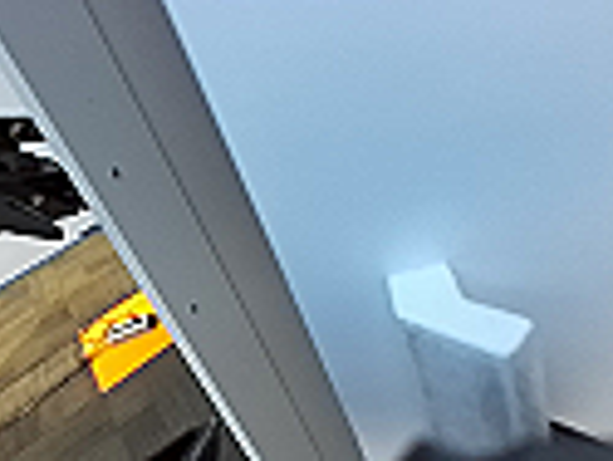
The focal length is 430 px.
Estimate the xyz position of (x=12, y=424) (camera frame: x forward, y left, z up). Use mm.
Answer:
(1733, 1239, -817)

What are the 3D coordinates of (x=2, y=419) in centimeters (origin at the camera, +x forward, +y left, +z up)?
(177.7, 131.4, -81.7)

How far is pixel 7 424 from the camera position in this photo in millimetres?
1744

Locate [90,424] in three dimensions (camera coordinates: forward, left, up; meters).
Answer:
(1.586, 0.823, -0.740)

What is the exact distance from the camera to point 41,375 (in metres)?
1.955

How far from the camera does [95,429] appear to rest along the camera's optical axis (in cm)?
155.9

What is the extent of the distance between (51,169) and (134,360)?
1635 millimetres

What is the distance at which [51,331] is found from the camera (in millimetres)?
2278

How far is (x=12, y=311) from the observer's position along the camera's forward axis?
264.5cm

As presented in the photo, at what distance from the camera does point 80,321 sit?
2260 mm

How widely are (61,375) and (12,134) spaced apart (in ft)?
6.202

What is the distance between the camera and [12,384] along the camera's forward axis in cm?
196.8

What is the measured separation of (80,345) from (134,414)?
69.8 cm

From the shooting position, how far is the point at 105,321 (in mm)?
2150

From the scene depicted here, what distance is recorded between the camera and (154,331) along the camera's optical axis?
1.938 m

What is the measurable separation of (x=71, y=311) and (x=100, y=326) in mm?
394
